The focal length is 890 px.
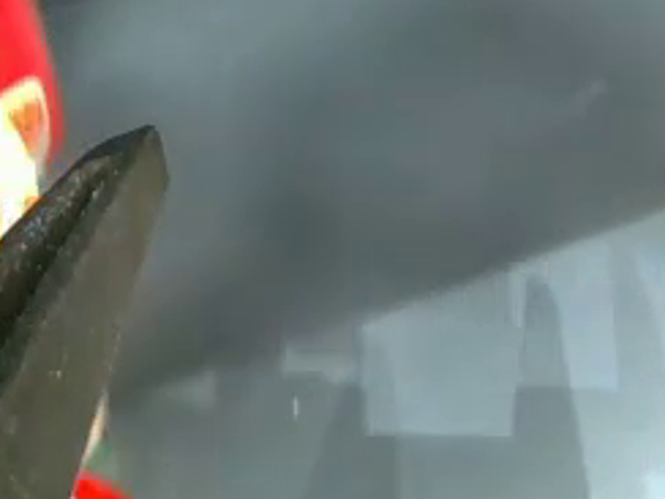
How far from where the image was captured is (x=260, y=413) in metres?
0.28

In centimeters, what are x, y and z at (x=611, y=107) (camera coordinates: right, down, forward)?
(10.3, -5.2, 31.7)

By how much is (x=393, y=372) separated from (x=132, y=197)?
17.1 cm

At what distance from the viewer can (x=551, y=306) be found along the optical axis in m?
0.28

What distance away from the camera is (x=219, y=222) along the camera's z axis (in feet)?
0.99

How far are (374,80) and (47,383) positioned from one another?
24.6 centimetres

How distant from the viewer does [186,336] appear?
0.935ft

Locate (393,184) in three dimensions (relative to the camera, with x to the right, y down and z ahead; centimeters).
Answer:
(2.2, -2.3, 30.6)

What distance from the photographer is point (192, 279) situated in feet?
0.96

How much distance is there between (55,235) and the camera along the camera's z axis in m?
0.10

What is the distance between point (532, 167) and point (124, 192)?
0.22 m

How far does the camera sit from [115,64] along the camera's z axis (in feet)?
1.08

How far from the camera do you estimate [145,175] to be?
12.3cm

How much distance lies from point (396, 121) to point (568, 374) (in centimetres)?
10.8

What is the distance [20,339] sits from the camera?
0.09 m

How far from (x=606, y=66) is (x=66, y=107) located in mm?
197

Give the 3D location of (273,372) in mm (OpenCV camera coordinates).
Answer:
(-17, 37, 279)

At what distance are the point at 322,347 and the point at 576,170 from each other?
109mm
